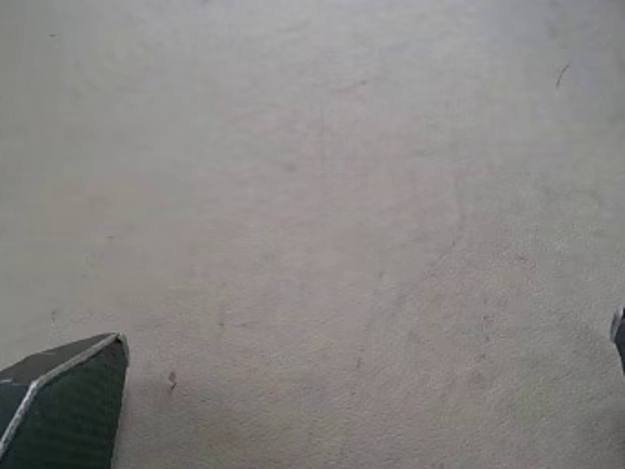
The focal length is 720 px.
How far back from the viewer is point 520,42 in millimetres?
174

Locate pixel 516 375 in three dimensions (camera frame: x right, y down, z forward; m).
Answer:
(0.031, 0.022, 0.108)

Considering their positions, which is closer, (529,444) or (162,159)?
(529,444)

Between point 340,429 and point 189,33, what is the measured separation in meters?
0.11

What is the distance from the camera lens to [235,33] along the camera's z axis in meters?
0.17

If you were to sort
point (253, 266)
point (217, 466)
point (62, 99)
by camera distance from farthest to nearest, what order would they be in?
point (62, 99)
point (253, 266)
point (217, 466)

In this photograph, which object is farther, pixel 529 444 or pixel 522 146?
pixel 522 146

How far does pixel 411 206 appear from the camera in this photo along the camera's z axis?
134mm

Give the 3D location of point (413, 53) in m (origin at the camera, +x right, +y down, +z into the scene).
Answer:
(0.023, -0.041, 0.169)

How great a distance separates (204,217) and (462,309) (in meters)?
0.05

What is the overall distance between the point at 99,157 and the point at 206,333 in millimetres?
49

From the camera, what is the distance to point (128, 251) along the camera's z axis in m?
0.12

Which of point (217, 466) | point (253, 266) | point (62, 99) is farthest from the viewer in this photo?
point (62, 99)

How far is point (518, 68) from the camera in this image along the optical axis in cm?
16.7

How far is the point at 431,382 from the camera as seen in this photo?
10.7 cm

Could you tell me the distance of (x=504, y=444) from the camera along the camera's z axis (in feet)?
0.33

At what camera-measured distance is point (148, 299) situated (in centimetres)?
11.8

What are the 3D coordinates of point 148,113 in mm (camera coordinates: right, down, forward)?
(-34, -25, 152)

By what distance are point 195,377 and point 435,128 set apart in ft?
0.24

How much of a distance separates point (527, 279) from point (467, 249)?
0.038ft

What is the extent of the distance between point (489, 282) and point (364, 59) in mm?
69

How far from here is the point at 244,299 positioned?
11.8 centimetres

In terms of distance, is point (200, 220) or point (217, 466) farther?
point (200, 220)
